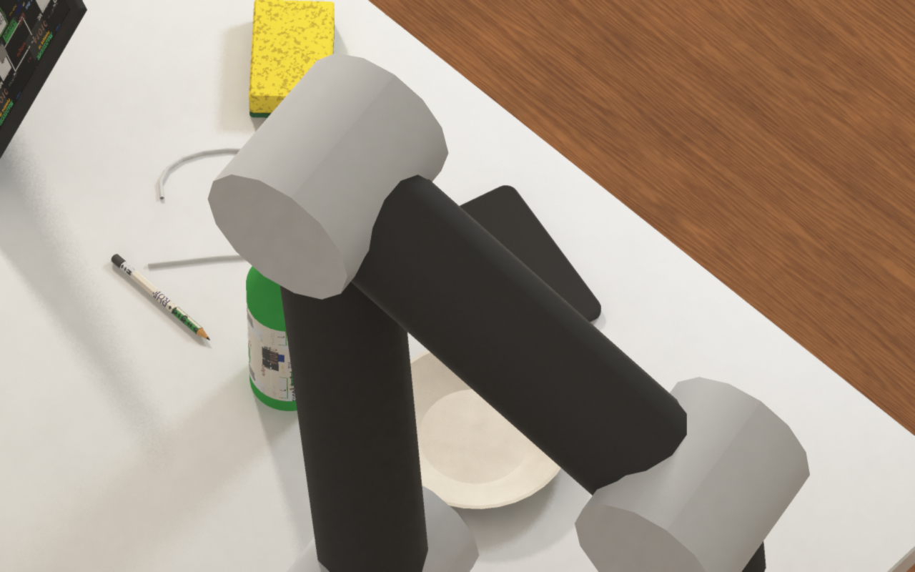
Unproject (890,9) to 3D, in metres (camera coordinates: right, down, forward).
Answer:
(0.455, -0.290, 4.124)

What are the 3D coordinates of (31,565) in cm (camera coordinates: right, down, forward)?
(-32.7, 21.4, 301.3)

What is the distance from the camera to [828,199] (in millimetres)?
3985

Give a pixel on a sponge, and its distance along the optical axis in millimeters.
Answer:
(286, 48), 3262 millimeters

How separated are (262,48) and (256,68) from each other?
22 mm

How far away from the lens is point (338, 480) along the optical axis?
2691 millimetres

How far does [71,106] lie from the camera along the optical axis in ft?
10.694

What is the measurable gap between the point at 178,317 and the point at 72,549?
22.4cm

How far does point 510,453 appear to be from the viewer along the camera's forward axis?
3.074 m

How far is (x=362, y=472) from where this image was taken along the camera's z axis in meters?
2.681

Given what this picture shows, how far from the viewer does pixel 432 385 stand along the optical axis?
3101mm

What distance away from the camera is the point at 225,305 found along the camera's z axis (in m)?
3.151

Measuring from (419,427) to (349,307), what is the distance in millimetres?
565

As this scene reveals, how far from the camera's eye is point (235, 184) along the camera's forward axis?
2.438 m

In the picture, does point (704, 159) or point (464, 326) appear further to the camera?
point (704, 159)

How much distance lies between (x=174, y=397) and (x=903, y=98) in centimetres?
121.0

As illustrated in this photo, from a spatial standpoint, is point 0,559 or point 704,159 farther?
point 704,159

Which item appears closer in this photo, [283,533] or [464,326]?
[464,326]
